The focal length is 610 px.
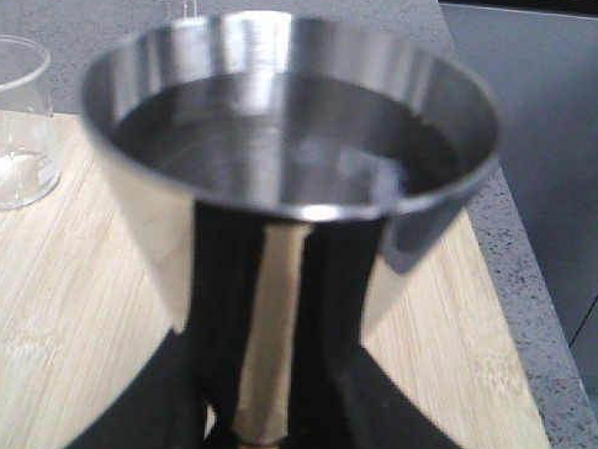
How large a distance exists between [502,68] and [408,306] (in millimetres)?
628

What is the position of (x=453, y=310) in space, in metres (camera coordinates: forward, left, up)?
(0.243, -0.059, -0.033)

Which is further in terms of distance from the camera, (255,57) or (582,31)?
(582,31)

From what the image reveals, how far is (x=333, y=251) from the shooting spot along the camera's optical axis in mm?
62

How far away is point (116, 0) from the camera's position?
1.634 feet

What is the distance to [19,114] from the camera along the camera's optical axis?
0.771 feet

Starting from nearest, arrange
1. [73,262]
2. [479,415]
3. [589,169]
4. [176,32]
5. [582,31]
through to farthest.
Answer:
[176,32] → [479,415] → [73,262] → [582,31] → [589,169]

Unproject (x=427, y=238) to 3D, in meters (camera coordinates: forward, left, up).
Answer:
(0.072, -0.015, -0.002)

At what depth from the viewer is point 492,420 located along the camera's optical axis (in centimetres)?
20.8

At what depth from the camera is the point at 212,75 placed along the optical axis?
0.102m

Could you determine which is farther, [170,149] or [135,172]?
[170,149]

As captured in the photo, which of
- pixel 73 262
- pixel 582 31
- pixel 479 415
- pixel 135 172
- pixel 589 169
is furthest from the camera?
pixel 589 169

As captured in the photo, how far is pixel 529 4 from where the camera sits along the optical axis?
733 millimetres

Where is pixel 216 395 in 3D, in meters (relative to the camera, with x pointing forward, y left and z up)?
(0.082, 0.011, -0.022)

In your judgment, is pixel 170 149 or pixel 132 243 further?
pixel 132 243

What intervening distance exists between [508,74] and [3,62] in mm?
676

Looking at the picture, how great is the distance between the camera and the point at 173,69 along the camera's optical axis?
98 mm

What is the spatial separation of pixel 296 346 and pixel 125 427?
2.2 cm

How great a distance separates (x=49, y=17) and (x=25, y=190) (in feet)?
0.823

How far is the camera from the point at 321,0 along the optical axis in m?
0.541

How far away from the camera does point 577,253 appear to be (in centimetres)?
97.9

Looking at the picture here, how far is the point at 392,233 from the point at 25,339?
18.6cm

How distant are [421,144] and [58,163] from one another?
0.228 meters
